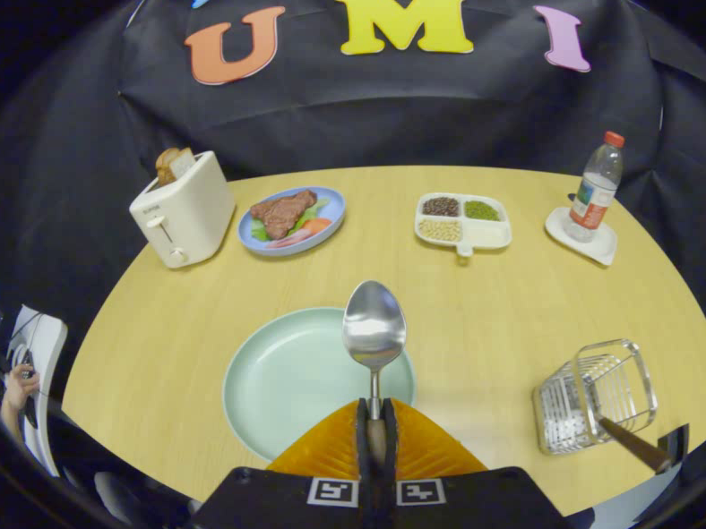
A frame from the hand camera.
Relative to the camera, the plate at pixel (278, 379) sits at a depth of 28.8 centimetres.
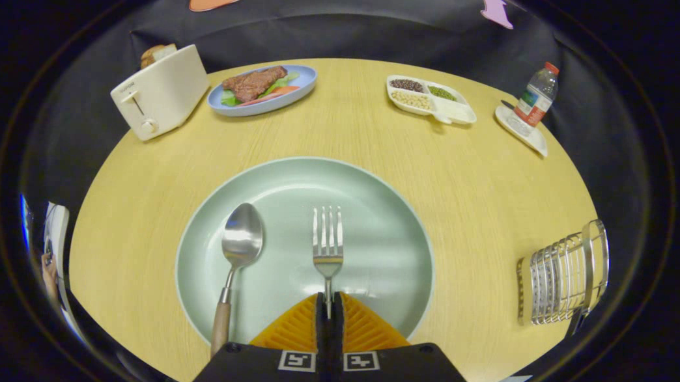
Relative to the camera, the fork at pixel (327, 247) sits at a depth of 17.0 centimetres.
